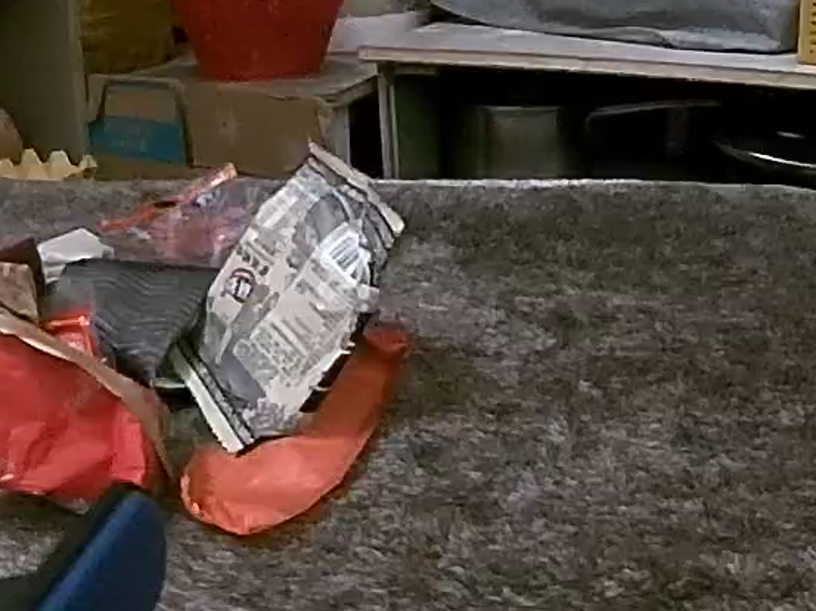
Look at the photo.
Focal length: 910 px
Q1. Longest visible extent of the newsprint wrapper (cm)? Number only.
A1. 12

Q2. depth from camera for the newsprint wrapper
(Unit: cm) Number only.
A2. 37

